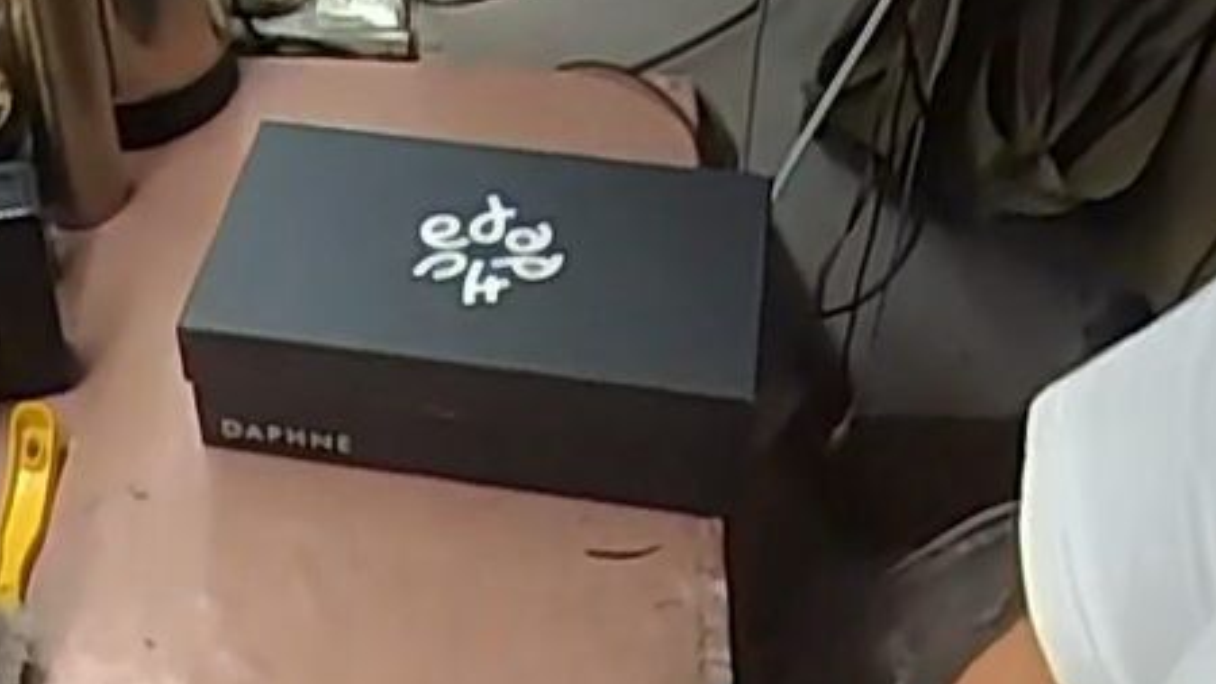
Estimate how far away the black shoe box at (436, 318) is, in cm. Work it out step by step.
Opposite edges: (188, 293), (760, 354)
Actual size: about 31.6 cm
Size in the image = sqrt((760 - 188)^2 + (354 - 293)^2) = 575 px
Focal length: about 1590 px
Depth = focal length * actual size / size in the image = 1590 * 31.6 / 575 = 87.4 cm
